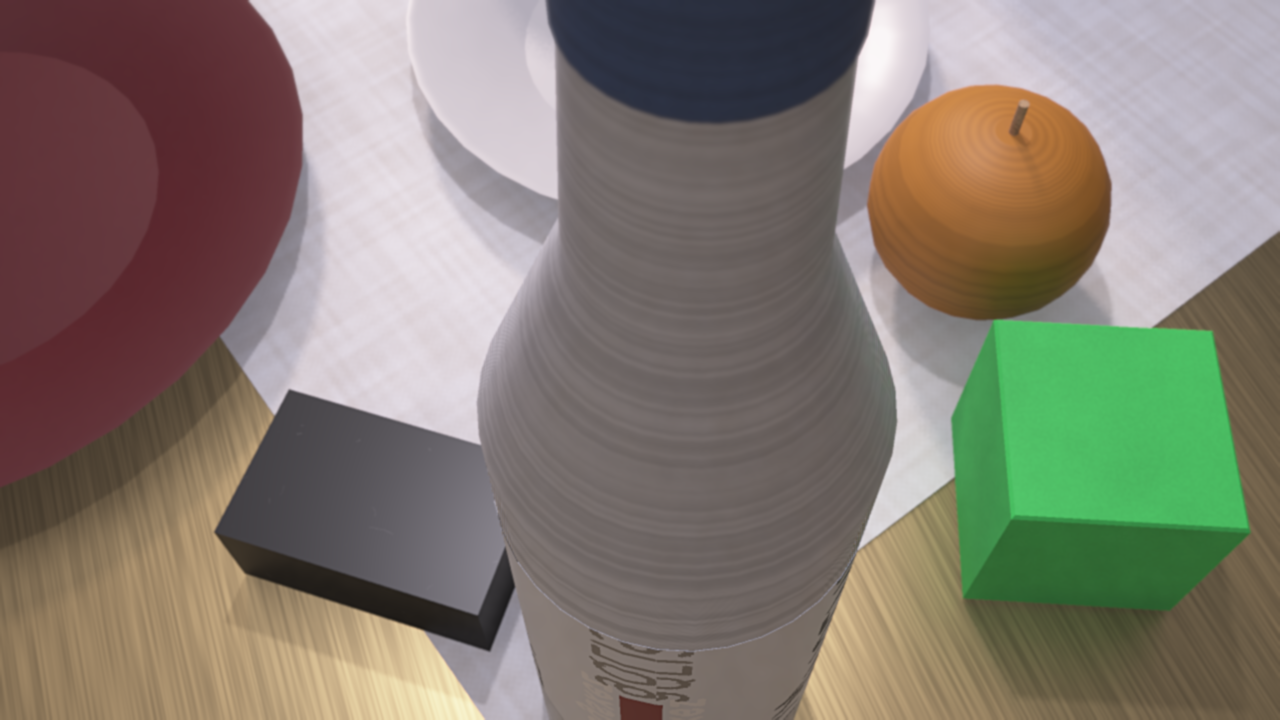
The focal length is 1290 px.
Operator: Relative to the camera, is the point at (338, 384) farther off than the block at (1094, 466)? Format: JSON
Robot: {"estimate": true}
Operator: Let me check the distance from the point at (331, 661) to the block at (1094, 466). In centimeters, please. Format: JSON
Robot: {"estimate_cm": 18.0}
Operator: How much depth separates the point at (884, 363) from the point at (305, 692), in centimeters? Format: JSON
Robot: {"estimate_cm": 12.5}
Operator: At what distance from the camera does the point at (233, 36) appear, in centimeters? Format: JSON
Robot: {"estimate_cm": 38.7}
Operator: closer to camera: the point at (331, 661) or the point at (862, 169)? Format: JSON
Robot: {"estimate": "point at (331, 661)"}
